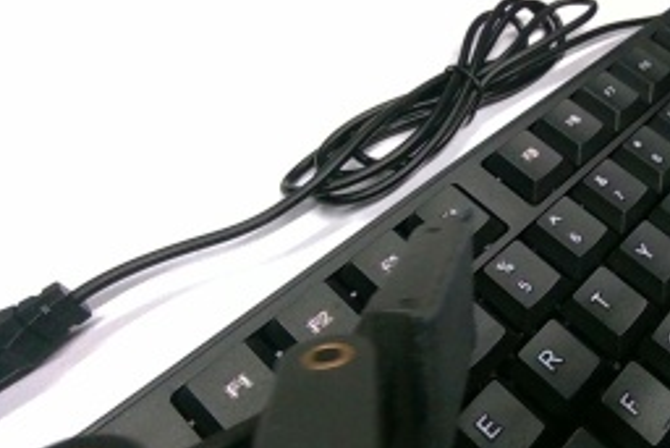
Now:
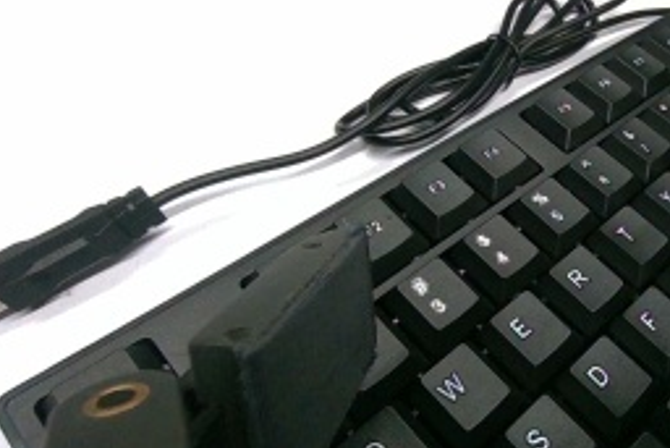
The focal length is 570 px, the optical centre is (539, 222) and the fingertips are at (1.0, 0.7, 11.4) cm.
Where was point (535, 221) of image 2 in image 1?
[500, 294]
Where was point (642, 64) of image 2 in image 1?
[613, 94]
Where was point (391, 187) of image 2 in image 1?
[341, 264]
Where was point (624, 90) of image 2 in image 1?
[594, 127]
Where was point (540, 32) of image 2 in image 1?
[503, 58]
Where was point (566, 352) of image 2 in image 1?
out of view
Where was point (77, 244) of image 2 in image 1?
out of view
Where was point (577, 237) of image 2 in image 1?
[548, 309]
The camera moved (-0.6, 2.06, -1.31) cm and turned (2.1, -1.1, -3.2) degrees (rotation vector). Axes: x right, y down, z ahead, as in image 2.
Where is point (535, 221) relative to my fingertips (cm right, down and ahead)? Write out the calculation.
Same point in image 1: (500, 294)
Lens distortion: small
Corrected for the turn = (500, 294) rotated by (-2.1, 1.1, 3.2) degrees = (506, 313)
Disparity in y = 313 - 221 = 92 px
Pixels from centre = 313 - 222 = 91 px
Depth = (focal length * move down - pixels from centre * move ahead) / disparity = (570 * 2.06 - 91 * (-1.31)) / 92 = (1174.2 - (-119.21)) / 92 = 1293.41 / 92 = 14.1 cm
Right of the camera = (x - centre x) * depth / focal length = (535 - 539) * 14.1 / 570 = -0.1 cm
Down from the camera = (y - centre y) * depth / focal length = (221 - 222) * 14.1 / 570 = 0.0 cm
Offset = (right, down, depth) - fingertips = (-0.1, 0.0, 14.1) - (1.0, 0.7, 11.4) = (-1.1, -0.7, 2.7) cm
Would the fingertips close on that exact spot? no
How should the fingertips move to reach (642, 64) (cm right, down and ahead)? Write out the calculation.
Same point in image 1: (613, 94)
Lens distortion: small
Corrected for the turn = (613, 94) rotated by (-2.1, 1.1, 3.2) degrees = (630, 120)
Disparity in y = 120 - 64 = 56 px
Pixels from centre = 120 - 222 = -102 px
Depth = (focal length * move down - pixels from centre * move ahead) / disparity = (570 * 2.06 - (-102) * (-1.31)) / 56 = (1174.2 - 133.62) / 56 = 1040.58 / 56 = 18.6 cm
Right of the camera = (x - centre x) * depth / focal length = (642 - 539) * 18.6 / 570 = 3.4 cm
Down from the camera = (y - centre y) * depth / focal length = (64 - 222) * 18.6 / 570 = -5.2 cm
Offset = (right, down, depth) - fingertips = (3.4, -5.2, 18.6) - (1.0, 0.7, 11.4) = (2.4, -5.9, 7.2) cm
Would the fingertips close on that exact spot? no
